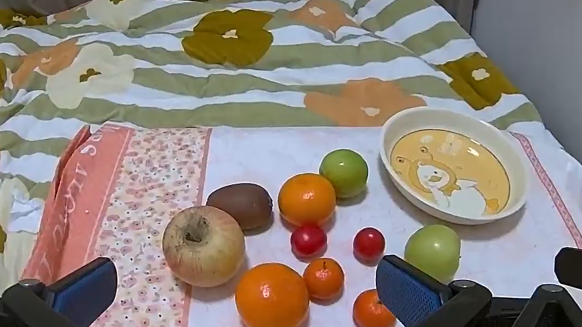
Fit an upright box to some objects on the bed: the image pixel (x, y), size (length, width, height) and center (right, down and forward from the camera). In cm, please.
1. red cherry tomato: [369, 244], [2.5, 2.3, 2.8], [7.4, 8.1, 37.7] cm
2. orange fruit: [304, 199], [5.2, 4.7, 4.3], [1.6, 4.3, 40.4] cm
3. green apple: [346, 169], [4.7, 3.6, 4.6], [5.6, 1.7, 43.2] cm

